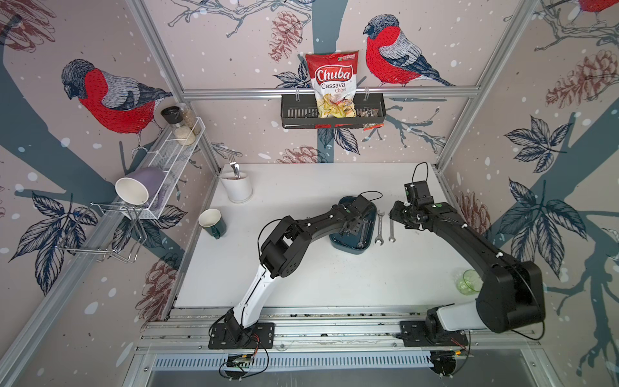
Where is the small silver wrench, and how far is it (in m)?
(391, 237), 0.972 m
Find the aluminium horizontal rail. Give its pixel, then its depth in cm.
(471, 93), 95.2 cm
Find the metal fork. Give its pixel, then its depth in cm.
(235, 165), 107.7 cm
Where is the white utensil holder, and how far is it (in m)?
(239, 191), 1.029 m
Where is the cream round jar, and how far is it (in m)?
(184, 135), 0.847 m
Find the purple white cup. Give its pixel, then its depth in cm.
(137, 188), 62.0 cm
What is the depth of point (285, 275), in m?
0.580
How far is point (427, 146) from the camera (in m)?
1.213
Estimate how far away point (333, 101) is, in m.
0.875
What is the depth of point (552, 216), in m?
0.685
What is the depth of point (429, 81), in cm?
95.0
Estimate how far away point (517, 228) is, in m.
0.805
